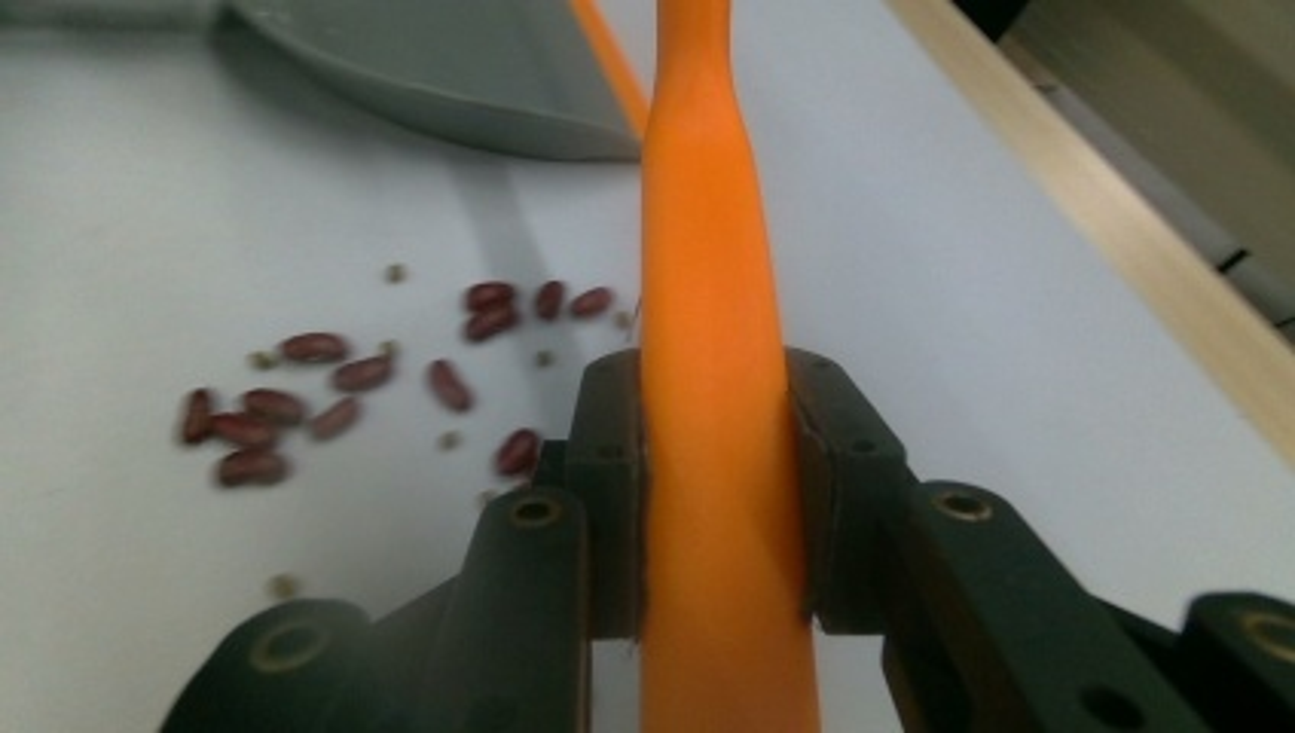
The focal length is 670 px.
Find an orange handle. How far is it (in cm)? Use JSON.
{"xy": [725, 627], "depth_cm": 7.7}
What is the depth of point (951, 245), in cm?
26.4
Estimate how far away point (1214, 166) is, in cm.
113.3
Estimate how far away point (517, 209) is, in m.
0.227
